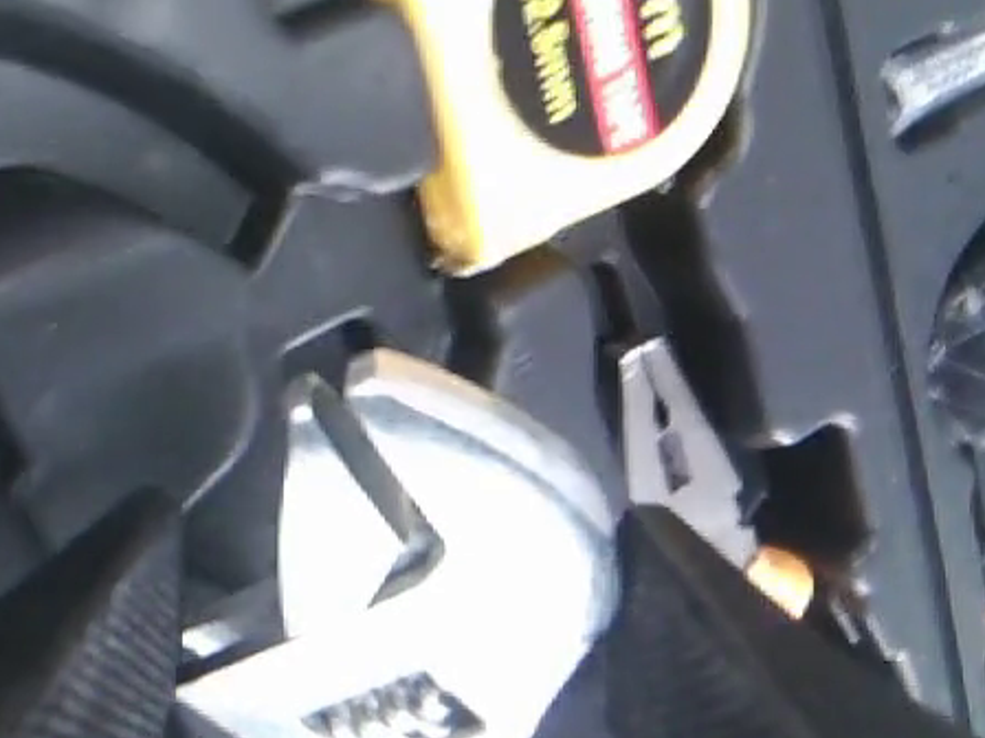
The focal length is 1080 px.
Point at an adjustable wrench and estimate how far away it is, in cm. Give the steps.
Pixel: (449, 585)
Endpoints: (280, 573), (566, 679)
Size in the image = √((566 − 280)² + (679 − 573)²) = 305 px
True size ≈ 3.6 cm
Distance from the camera = focal length × true size ÷ size in the image = 1080 × 3.6 ÷ 305 = 12.7 cm
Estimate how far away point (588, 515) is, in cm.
12.0
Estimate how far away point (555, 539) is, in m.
0.12
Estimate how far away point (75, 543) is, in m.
0.10
